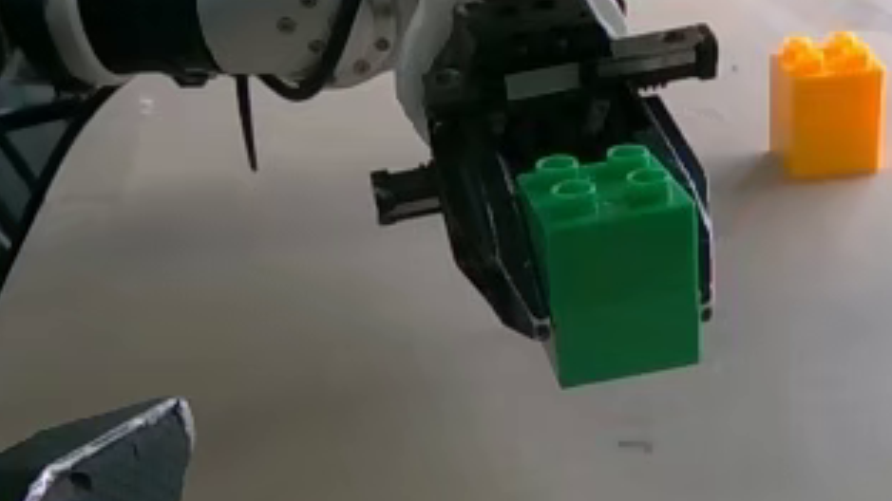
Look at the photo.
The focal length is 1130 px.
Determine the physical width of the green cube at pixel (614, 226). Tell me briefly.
roughly 1.3 inches

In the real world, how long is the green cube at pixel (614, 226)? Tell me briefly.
Roughly 1.8 inches.

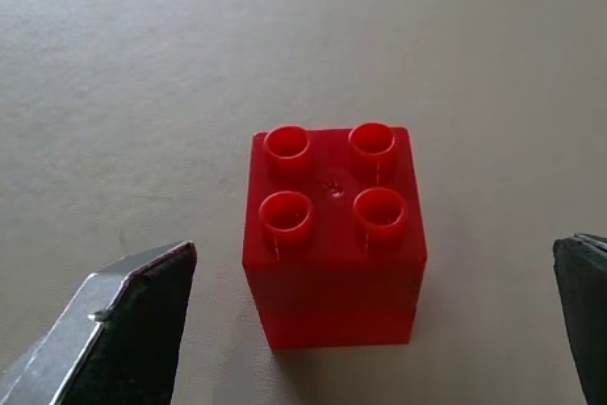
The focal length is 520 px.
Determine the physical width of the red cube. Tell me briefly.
roughly 1.3 inches

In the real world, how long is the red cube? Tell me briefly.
Roughly 1.9 inches.

